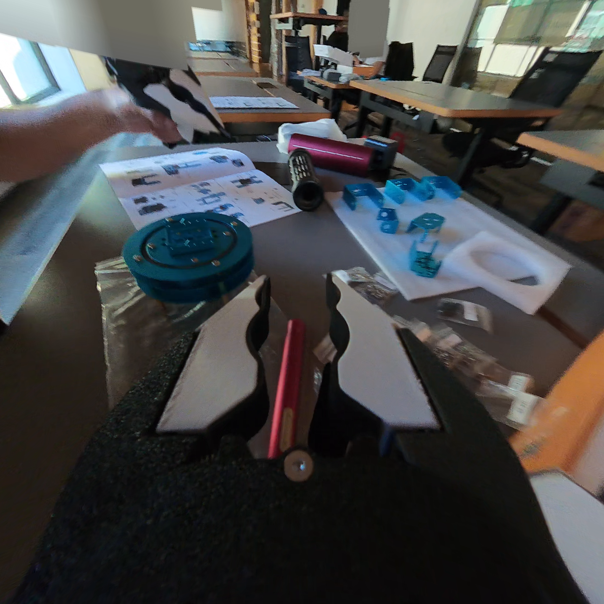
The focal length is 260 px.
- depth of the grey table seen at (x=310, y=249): 15.2 in
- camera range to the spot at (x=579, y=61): 64.9 in
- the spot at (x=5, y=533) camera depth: 6.1 in
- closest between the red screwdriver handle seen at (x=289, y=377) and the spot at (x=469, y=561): the spot at (x=469, y=561)
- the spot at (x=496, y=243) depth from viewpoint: 15.0 in
